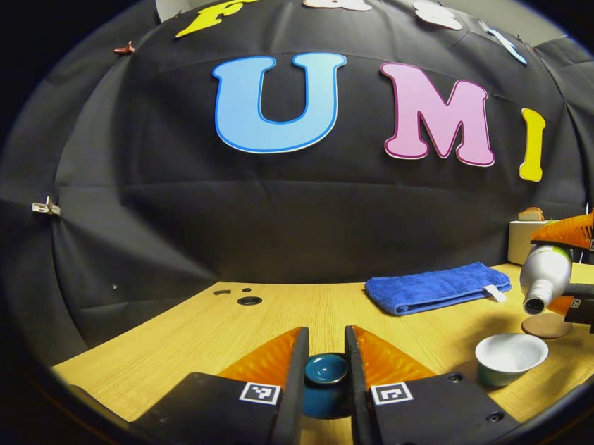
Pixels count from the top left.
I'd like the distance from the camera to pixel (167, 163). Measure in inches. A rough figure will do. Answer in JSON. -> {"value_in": 19}
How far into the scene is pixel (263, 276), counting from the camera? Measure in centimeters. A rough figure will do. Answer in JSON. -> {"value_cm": 56}
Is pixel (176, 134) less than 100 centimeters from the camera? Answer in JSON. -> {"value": true}
